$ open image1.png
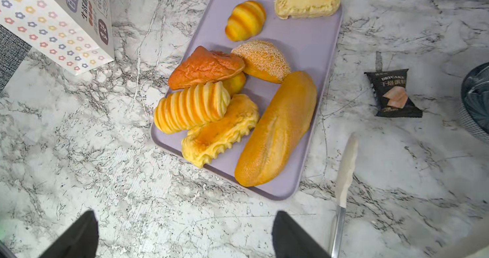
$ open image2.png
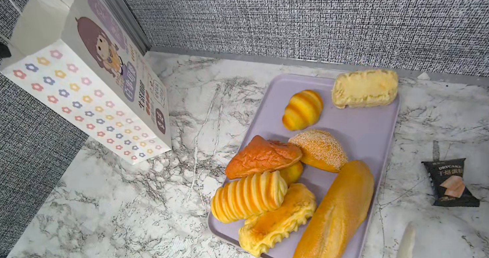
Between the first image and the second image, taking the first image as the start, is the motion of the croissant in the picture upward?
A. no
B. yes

A.

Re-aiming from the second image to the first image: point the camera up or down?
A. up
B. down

B.

